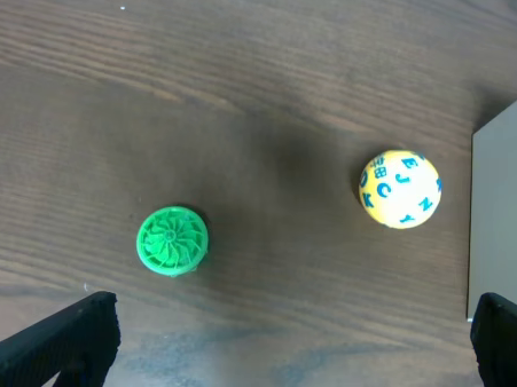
With the photo rotated by two full turns, is the yellow ball to the left or right of the green round toy? Answer: Right.
Suppose a hand presses on the camera-view right side of the green round toy and shoves it sideways; will the green round toy go away from the gripper or toward the gripper? Answer: Away from the gripper.
Is the yellow ball closer to the image's left edge than to its right edge? Answer: No.
